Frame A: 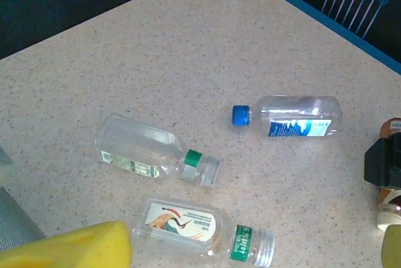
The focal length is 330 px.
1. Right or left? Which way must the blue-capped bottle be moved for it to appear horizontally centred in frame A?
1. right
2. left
2
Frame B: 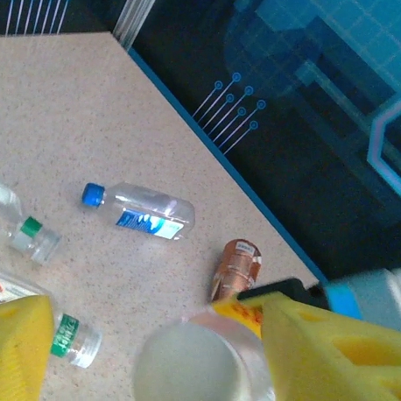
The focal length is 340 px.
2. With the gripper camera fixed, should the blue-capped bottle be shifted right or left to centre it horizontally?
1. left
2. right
2
